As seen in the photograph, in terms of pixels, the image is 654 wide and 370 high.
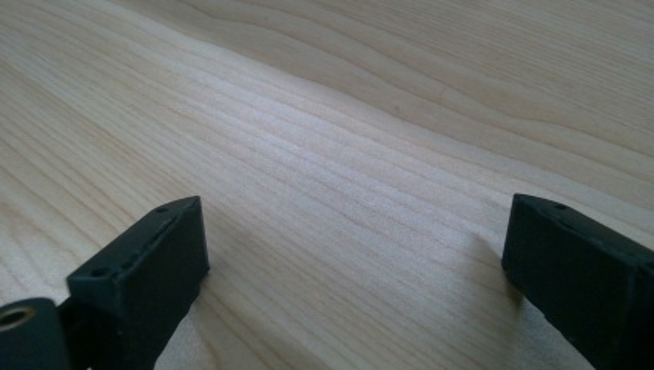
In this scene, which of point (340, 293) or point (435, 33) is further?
point (435, 33)

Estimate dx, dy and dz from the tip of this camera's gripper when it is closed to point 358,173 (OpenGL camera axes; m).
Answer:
(0.002, 0.012, 0.000)

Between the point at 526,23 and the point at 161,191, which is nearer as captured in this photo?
the point at 161,191

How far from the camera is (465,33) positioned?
145 millimetres

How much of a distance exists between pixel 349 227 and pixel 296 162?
1.14 inches

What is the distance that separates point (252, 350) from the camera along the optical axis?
0.287 ft

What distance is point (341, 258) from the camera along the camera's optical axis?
9.9 cm

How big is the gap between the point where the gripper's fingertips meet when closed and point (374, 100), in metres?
0.044

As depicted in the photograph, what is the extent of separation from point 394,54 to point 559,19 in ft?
0.263

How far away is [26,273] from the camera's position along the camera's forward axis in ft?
0.315

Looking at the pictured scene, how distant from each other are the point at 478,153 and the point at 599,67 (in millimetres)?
72

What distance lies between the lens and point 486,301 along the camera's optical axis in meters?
0.094

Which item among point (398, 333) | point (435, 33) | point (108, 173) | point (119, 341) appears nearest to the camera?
point (119, 341)

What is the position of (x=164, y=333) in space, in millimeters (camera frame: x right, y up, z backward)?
(-33, -30, -67)

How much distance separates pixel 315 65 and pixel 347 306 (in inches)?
3.66

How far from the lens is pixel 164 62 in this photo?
13.5 centimetres

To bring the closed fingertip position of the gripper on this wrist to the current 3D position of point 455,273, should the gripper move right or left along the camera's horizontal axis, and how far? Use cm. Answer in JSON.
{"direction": "right", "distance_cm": 2.9}

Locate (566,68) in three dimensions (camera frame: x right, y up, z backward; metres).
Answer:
(0.098, 0.048, -0.135)

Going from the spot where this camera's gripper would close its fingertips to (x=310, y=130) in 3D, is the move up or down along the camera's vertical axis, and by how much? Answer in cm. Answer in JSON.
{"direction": "up", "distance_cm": 2.8}

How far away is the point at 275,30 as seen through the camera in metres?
0.145

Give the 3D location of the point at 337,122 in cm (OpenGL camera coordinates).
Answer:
(0.4, 2.3, -12.2)

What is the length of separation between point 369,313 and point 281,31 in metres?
0.119

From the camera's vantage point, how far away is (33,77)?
0.430ft

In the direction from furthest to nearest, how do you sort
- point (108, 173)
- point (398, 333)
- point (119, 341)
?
1. point (108, 173)
2. point (398, 333)
3. point (119, 341)

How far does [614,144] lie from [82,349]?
162 millimetres

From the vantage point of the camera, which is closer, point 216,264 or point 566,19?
point 216,264

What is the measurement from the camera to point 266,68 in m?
0.134
